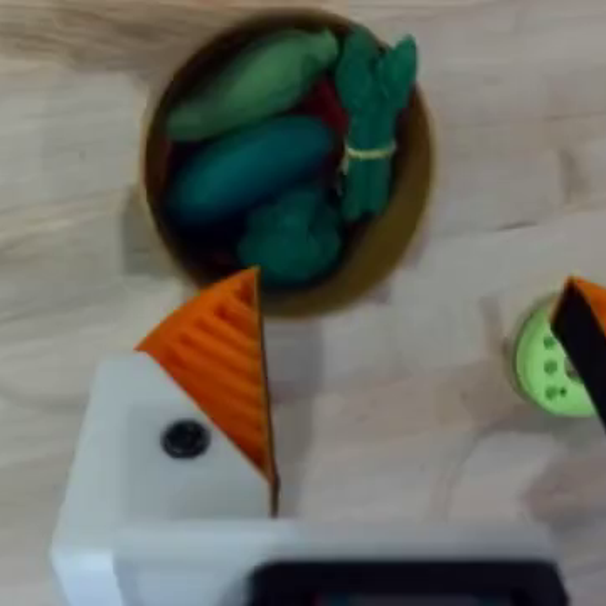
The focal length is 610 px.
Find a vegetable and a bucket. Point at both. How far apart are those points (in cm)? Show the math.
Vegetable: pixel (253, 165), depth ≈ 29.8 cm
Bucket: pixel (287, 160), depth ≈ 30.1 cm
Gap across the image ≈ 1.7 cm
Depth gap = 30.1 − 29.8 = 0.3 cm
Straight-line distance = √(gap across the image² + depth gap²) = √(1.7² + 0.3²) = 1.7 cm
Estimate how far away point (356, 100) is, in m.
0.294
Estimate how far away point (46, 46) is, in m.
0.350
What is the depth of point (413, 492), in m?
0.429
